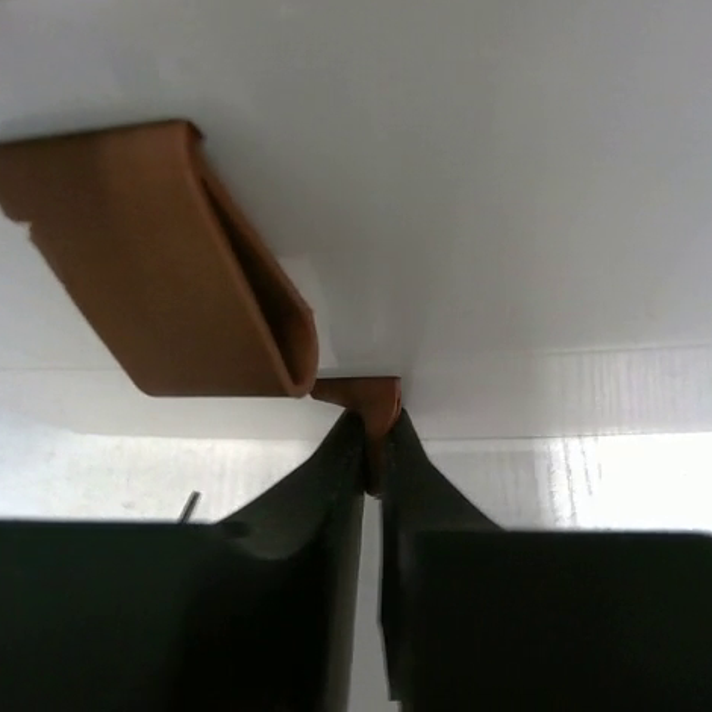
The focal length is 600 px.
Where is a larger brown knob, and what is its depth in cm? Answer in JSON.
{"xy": [159, 258], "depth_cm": 5.7}
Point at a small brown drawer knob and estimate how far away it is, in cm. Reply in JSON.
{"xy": [361, 394], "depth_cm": 12.5}
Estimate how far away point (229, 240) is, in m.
0.060
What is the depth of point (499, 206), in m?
0.063
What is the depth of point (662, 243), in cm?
7.0
